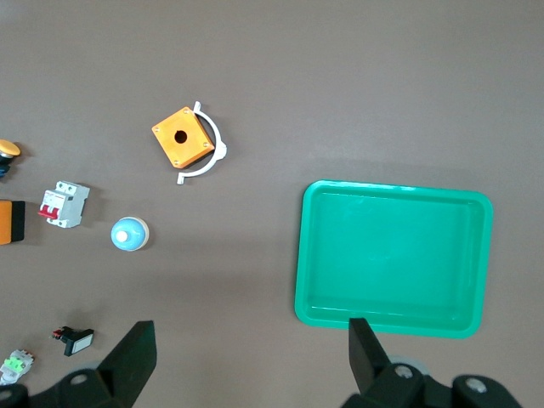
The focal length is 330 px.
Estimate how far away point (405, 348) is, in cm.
61.0
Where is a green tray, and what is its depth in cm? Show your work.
Location: (393, 255)
Opposite edges: (299, 251), (487, 266)
Size in pixels = √((487 − 299)² + (266 − 251)²) = 189 px
Physical size ≈ 32.8 cm
Distance from the camera = focal length × physical size / size in pixels = 330 × 32.8 / 189 = 57.3 cm
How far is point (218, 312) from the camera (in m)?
0.620
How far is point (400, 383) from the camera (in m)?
0.098
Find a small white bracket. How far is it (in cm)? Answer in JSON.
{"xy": [219, 152], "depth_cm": 59.1}
